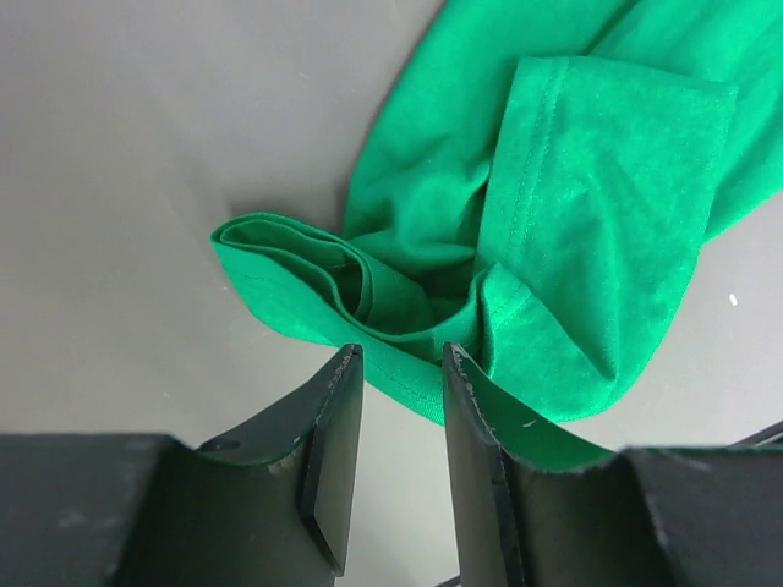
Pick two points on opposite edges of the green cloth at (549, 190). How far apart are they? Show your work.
Actual size ≈ 15.6 cm
Edges: (415, 54), (673, 316)
Size in the image = √((673 - 415)² + (316 - 54)²) = 368 px
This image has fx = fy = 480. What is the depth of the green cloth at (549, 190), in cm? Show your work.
Depth = focal length × actual size / size in the image = 480 × 15.6 / 368 = 20.3 cm
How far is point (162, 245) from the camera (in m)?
0.21
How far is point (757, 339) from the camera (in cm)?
28.6
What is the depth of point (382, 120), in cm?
19.8
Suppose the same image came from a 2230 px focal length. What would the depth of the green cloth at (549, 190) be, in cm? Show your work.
Depth = focal length × actual size / size in the image = 2230 × 15.6 / 368 = 94.5 cm
